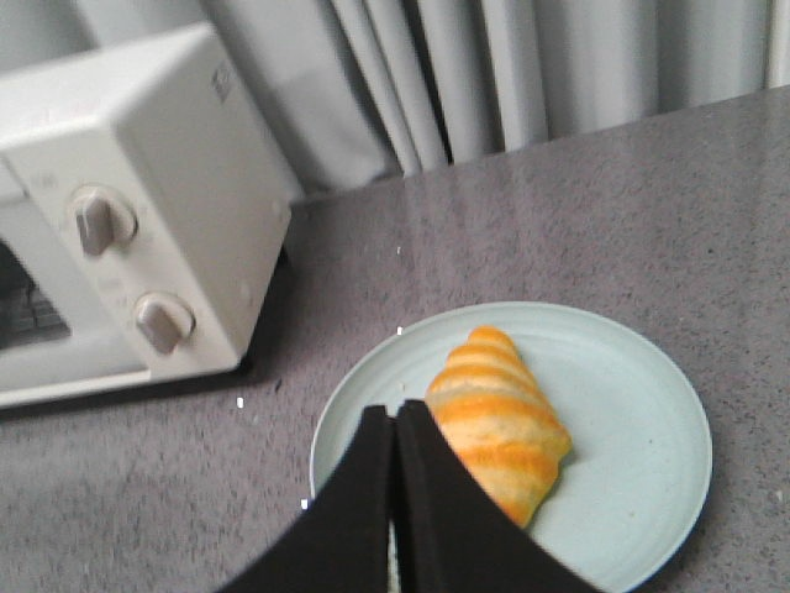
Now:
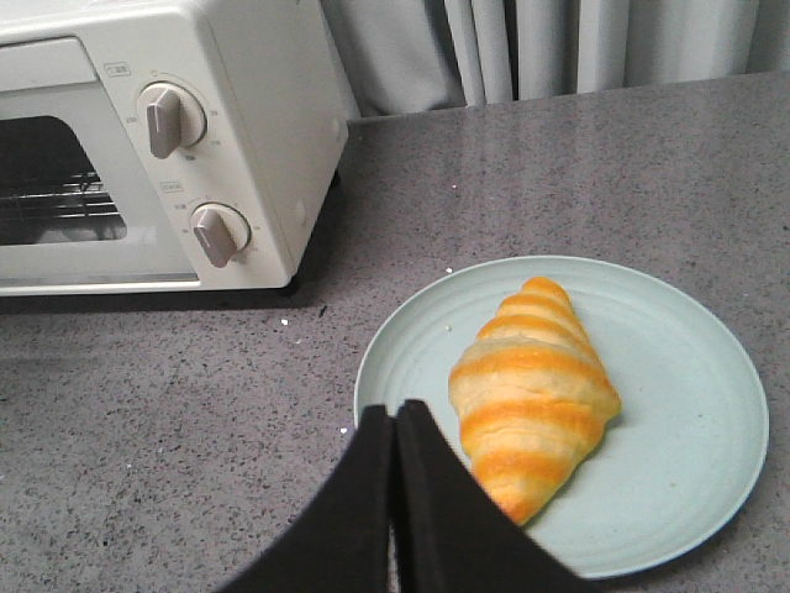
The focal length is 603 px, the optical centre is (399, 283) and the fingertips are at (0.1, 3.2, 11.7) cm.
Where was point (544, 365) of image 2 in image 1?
[490, 411]
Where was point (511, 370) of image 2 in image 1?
[459, 419]
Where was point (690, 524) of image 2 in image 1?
[651, 551]
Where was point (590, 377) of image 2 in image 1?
[536, 417]
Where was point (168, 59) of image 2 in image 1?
[91, 167]
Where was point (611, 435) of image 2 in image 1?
[567, 472]
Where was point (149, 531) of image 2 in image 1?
out of view
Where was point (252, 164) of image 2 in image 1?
[187, 254]
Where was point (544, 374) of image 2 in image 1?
[491, 420]
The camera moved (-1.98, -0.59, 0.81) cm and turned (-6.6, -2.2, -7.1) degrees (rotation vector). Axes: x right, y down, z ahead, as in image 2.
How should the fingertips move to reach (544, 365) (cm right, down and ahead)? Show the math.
In image 1: (490, 411)
Lens distortion: small
Without the rotation = (490, 411) rotated by (6.6, 2.2, 7.1) degrees = (500, 352)
Parallax in x = 500 - 544 = -44 px
Pixels from centre = 500 - 399 = 101 px
Depth = (focal length · move right - pixels from centre · move ahead) / parallax = (603 · (-1.98) - 101 · 0.81) / (-44) = (-1193.94 - 81.81) / (-44) = -1275.75 / (-44) = 29.0 cm
Right of the camera = (x - centre x) · depth / focal length = (544 - 399) · 29.0 / 603 = 7.0 cm
Down from the camera = (y - centre y) · depth / focal length = (365 - 283) · 29.0 / 603 = 3.9 cm
From the fingertips = (right, down, depth) - fingertips = (7.0, 3.9, 29.0) - (0.1, 3.2, 11.7) = (6.9, 0.7, 17.3) cm
Would closing now pinch that exact spot? no
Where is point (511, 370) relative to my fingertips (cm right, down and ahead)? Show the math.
In image 1: (459, 419)
Lens distortion: small
Without the rotation = (459, 419) rotated by (6.6, 2.2, 7.1) degrees = (468, 356)
Parallax in x = 468 - 511 = -43 px
Pixels from centre = 468 - 399 = 69 px
Depth = (focal length · move right - pixels from centre · move ahead) / parallax = (603 · (-1.98) - 69 · 0.81) / (-43) = (-1193.94 - 55.89) / (-43) = -1249.83 / (-43) = 29.1 cm
Right of the camera = (x - centre x) · depth / focal length = (511 - 399) · 29.1 / 603 = 5.4 cm
Down from the camera = (y - centre y) · depth / focal length = (370 - 283) · 29.1 / 603 = 4.2 cm
From the fingertips = (right, down, depth) - fingertips = (5.4, 4.2, 29.1) - (0.1, 3.2, 11.7) = (5.3, 1.0, 17.4) cm
Would closing now pinch that exact spot? no
